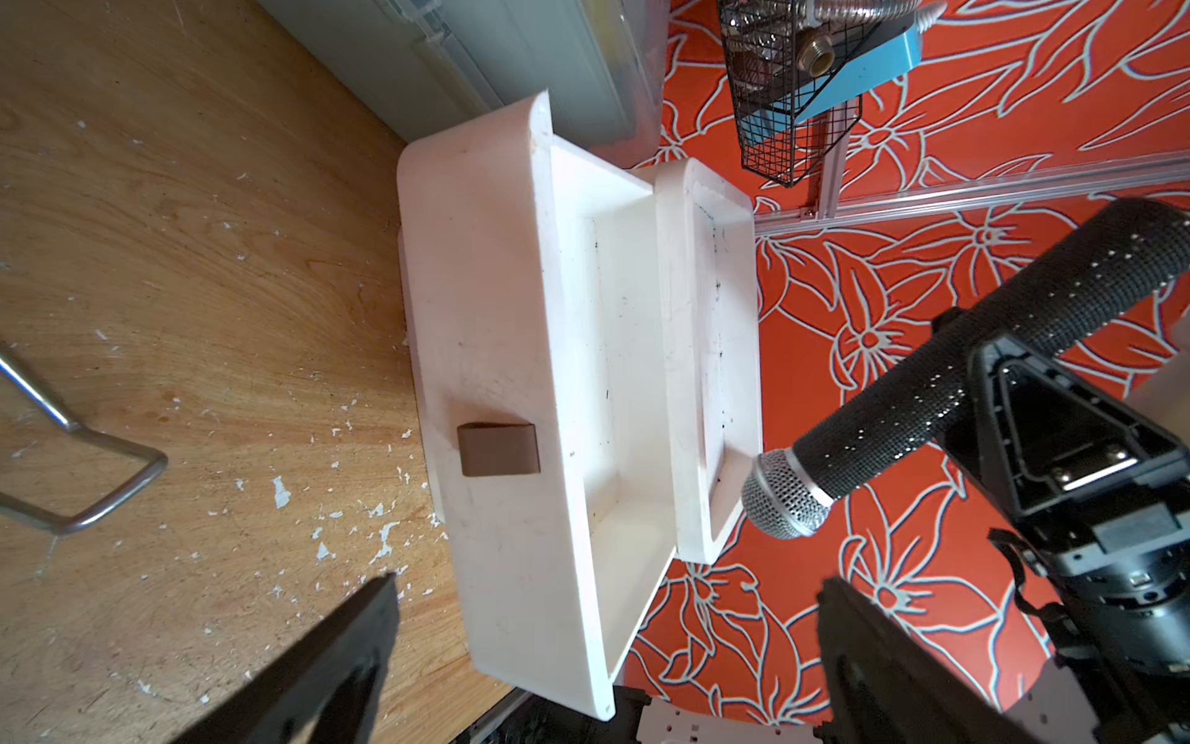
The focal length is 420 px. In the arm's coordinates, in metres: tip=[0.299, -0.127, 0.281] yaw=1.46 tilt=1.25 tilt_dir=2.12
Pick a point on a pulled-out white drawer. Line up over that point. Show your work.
Pulled-out white drawer: pixel (551, 334)
Going straight down, the gripper lands at: (89, 511)
Error right in the picture ≈ 0.049 m
Error up in the picture ≈ 0.070 m
Picture right, in the arm's axes = (cos(yaw), sin(yaw)) = (cos(1.46), sin(1.46)) = (0.111, 0.994)
Picture up, in the arm's axes = (-sin(yaw), cos(yaw)) = (-0.994, 0.111)
Move = error right × picture right + error up × picture up = 0.049 × (0.111, 0.994) + 0.070 × (-0.994, 0.111) = (-0.064, 0.056) m
Target = tip + move = (0.299, -0.127) + (-0.064, 0.056) = (0.235, -0.071) m
Distance to move = √((-0.064)² + 0.056²) = 0.085 m
Lined up to begin with (within 0.02 m)? 0.085 ≥ 0.02, so no
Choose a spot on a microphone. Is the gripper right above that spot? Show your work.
Microphone: pixel (882, 438)
Going straight down, the gripper lands at: (89, 511)
Error right in the picture ≈ 0.178 m
Error up in the picture ≈ 0.029 m
Picture right, in the arm's axes = (cos(yaw), sin(yaw)) = (cos(1.46), sin(1.46)) = (0.111, 0.994)
Picture up, in the arm's axes = (-sin(yaw), cos(yaw)) = (-0.994, 0.111)
Move = error right × picture right + error up × picture up = 0.178 × (0.111, 0.994) + 0.029 × (-0.994, 0.111) = (-0.009, 0.180) m
Target = tip + move = (0.299, -0.127) + (-0.009, 0.180) = (0.290, 0.053) m
Distance to move = √((-0.009)² + 0.180²) = 0.180 m
Lined up (within 0.02 m)? 0.180 ≥ 0.02, so no
